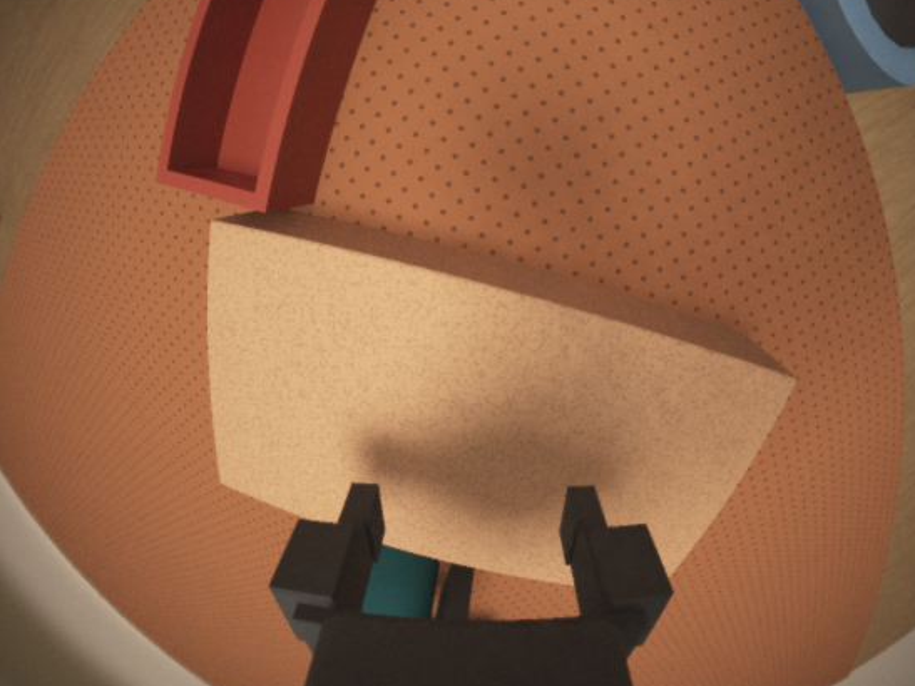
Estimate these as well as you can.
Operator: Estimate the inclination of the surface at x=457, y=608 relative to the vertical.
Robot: 0°
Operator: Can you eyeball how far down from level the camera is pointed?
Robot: 67°
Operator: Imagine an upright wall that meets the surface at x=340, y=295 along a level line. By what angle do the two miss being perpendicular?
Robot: 0°
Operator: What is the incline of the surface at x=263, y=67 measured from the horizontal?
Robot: 0°
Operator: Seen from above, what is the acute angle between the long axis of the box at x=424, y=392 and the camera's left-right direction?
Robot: 13°
